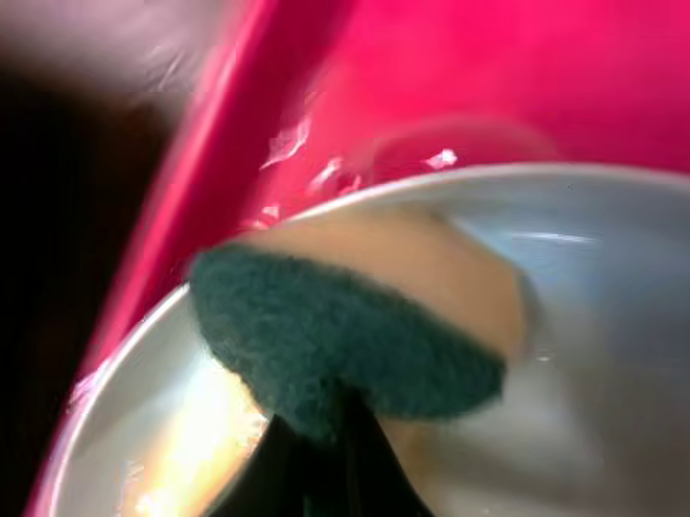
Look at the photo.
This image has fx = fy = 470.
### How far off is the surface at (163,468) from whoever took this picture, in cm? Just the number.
10.3

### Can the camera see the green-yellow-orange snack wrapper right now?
No.

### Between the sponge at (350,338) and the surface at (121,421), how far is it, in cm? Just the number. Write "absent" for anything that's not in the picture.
6.0

